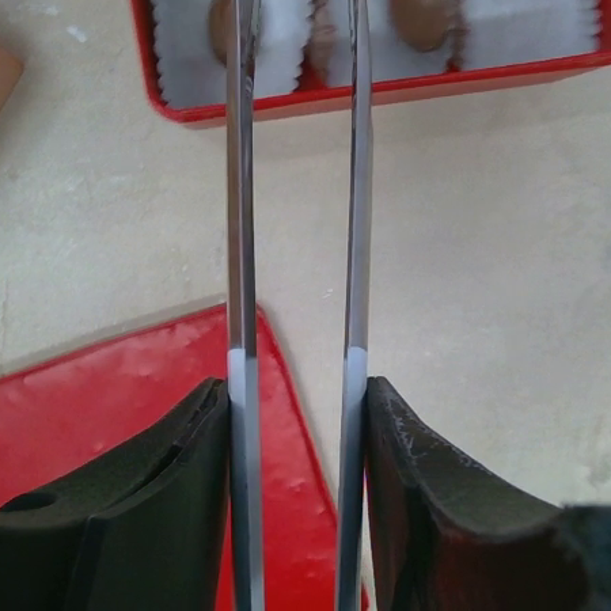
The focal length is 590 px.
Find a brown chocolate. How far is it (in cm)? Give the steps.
Pixel: (420, 3)
Edges: (389, 7), (450, 7)
Apparent span = 450 − 389 = 61 px
Physical span ≈ 2.7 cm
Depth = focal length × physical span / apparent span = 590 × 2.7 / 61 = 26.1 cm
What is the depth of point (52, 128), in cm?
26.9
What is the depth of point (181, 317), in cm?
29.1
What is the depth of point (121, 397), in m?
0.297
